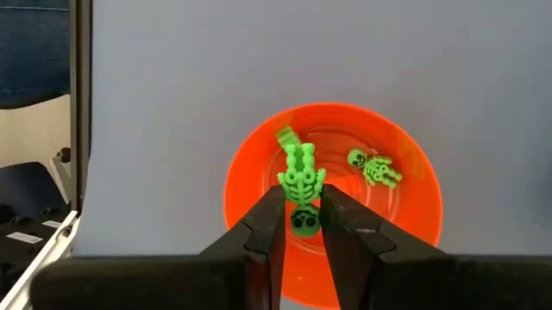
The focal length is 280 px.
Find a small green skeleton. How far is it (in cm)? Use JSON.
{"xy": [378, 172], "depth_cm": 17.3}
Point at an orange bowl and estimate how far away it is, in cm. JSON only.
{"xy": [340, 126], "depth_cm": 17.4}
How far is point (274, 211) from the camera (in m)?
0.081
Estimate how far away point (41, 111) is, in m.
1.137
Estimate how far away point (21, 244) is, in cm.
34.8
